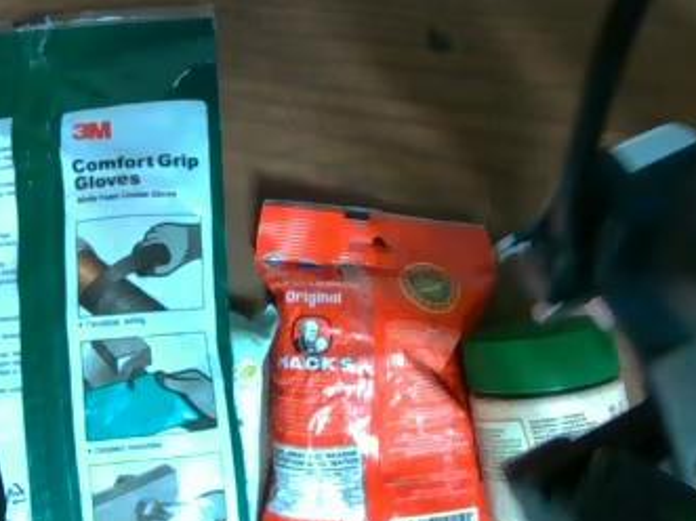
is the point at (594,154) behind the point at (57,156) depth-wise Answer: No.
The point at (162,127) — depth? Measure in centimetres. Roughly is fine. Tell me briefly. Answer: About 27 cm from the camera.
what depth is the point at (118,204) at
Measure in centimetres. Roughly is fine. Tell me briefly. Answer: Estimated at 27 cm.
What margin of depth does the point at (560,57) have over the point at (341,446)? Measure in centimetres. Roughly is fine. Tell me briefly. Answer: Depth difference is 8 cm.
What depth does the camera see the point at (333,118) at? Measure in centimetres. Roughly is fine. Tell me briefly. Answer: Around 33 cm.
